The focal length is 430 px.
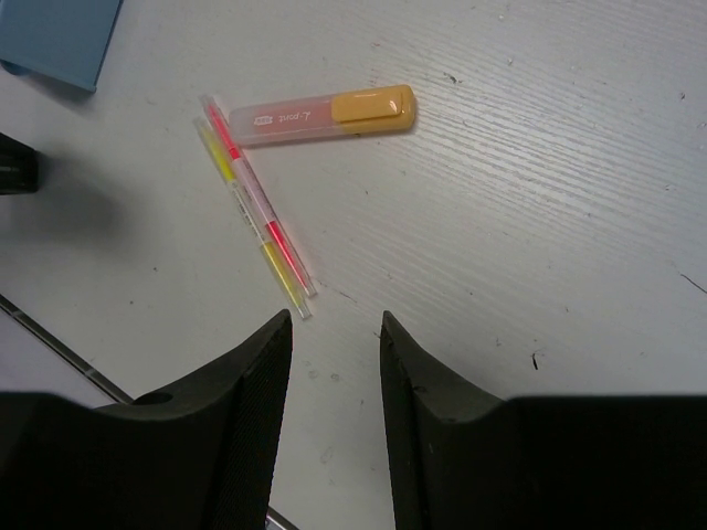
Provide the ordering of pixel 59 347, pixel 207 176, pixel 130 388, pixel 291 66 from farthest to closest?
pixel 59 347, pixel 130 388, pixel 207 176, pixel 291 66

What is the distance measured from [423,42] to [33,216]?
13.35 inches

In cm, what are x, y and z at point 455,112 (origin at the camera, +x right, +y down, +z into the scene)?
(5.6, -8.8, 23.8)

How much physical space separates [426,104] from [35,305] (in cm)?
35.5

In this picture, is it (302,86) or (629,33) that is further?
(302,86)

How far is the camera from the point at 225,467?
2.81 inches

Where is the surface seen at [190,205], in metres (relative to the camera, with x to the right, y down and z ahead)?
(-0.114, -0.046, 0.302)

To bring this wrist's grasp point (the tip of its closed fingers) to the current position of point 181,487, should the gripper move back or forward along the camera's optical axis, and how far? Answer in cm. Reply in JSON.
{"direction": "back", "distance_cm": 9.1}

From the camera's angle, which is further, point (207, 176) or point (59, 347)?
point (59, 347)

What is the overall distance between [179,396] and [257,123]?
227 mm

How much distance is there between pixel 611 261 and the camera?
8.47 inches

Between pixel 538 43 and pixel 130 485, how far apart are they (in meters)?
0.255

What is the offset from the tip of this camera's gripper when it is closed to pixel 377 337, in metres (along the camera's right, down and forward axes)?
(0.020, 0.023, 0.110)

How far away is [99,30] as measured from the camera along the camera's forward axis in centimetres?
31.1

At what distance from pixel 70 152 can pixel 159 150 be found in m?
0.091

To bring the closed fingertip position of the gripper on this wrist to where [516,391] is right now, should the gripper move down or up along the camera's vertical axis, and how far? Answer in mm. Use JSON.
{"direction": "down", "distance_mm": 49}

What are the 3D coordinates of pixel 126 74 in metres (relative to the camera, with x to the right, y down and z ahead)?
(-0.168, -0.146, 0.317)

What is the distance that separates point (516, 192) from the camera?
0.751ft

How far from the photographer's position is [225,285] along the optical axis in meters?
0.295

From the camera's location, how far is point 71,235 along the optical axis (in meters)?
0.344

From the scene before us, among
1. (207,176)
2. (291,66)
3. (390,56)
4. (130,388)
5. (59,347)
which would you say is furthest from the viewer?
(59,347)

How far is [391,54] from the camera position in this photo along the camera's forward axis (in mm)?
249

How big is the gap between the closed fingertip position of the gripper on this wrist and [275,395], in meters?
0.041

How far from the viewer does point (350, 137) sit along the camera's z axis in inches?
10.21

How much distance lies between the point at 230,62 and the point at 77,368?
26.7 centimetres

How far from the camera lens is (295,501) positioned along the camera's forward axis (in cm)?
28.6

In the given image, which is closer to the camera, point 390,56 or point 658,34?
point 658,34
